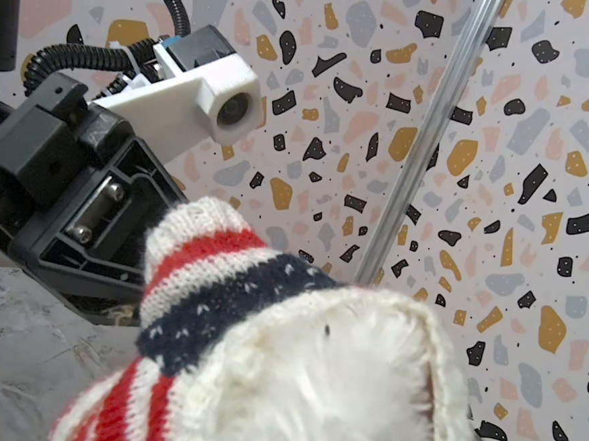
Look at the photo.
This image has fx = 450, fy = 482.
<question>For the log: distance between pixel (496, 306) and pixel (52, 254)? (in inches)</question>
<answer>Best guess: 27.5 in.</answer>
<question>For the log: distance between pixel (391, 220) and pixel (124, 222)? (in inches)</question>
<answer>Best guess: 31.1 in.</answer>
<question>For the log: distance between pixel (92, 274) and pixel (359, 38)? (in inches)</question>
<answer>Best guess: 27.8 in.</answer>
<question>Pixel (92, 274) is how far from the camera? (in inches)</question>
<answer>Roughly 6.8 in.</answer>
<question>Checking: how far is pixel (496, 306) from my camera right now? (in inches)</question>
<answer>Depth: 28.4 in.</answer>
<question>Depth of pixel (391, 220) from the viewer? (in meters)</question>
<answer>It's 0.930 m away.</answer>
